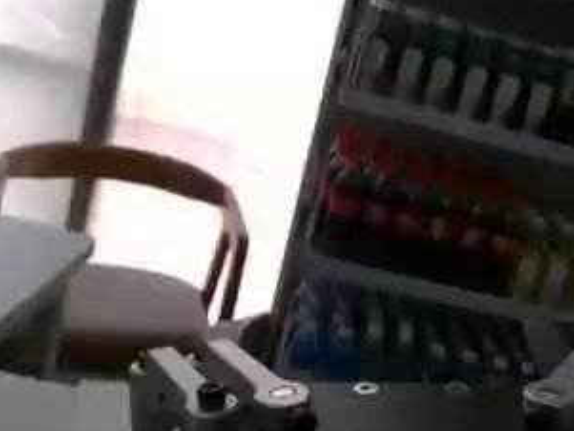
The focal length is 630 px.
measured depth of pixel <128, 50> (m): 1.87
pixel <397, 344> range from camera (m): 1.37
straight-line distance pixel <348, 6> to pixel <382, 2> (m): 0.42
straight-line distance pixel <128, 50> to pixel <397, 344> (m): 1.15
pixel <441, 103> z distance from camera (m): 1.29
